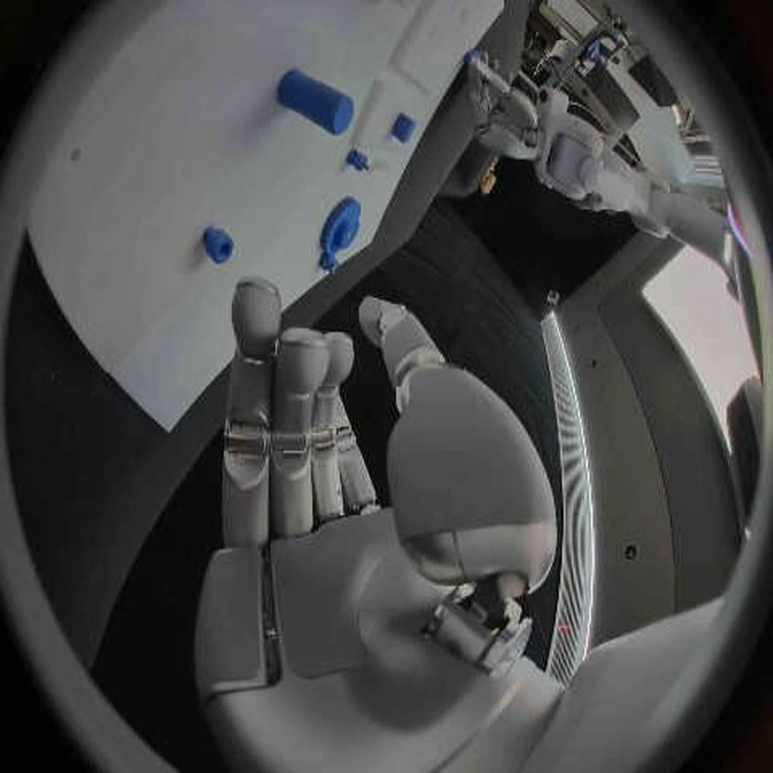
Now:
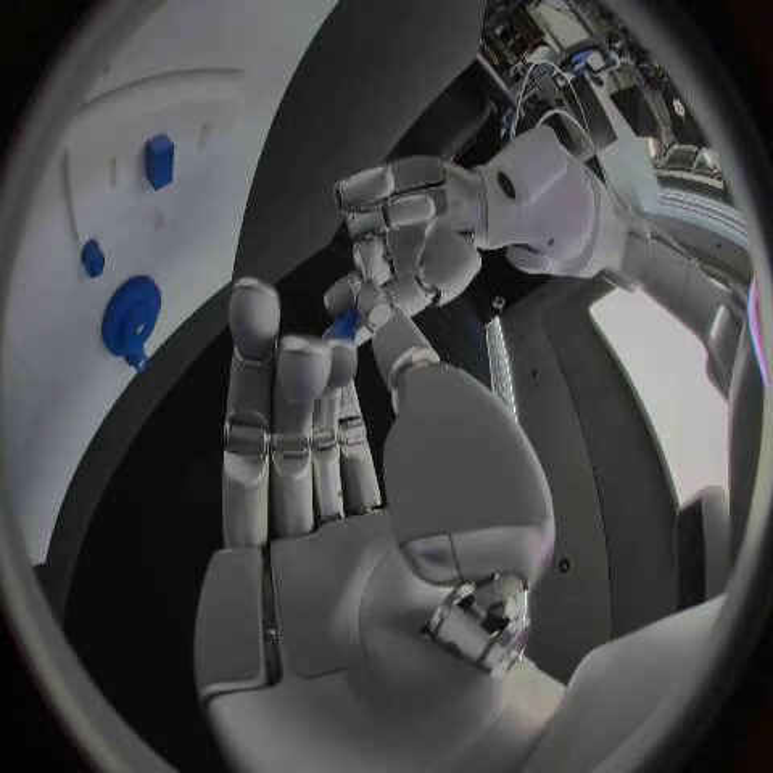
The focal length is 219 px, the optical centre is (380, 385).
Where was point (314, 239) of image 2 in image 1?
[408, 229]
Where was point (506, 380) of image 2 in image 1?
[565, 372]
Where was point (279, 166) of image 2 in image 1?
[415, 160]
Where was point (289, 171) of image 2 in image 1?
[417, 165]
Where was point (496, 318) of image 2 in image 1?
[552, 312]
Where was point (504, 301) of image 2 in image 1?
[558, 296]
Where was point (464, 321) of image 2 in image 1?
[521, 319]
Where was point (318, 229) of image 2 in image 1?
[412, 220]
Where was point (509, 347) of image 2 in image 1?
[566, 339]
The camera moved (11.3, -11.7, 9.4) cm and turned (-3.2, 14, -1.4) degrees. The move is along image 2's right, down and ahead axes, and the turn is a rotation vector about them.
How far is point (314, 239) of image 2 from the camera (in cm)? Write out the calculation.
In image 1: (408, 229)
Lens distortion: too large to triangulate
Estimated depth ≈ 47.6 cm
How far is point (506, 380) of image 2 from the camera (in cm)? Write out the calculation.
In image 1: (565, 372)
Lens distortion: too large to triangulate
Estimated depth ≈ 191.0 cm
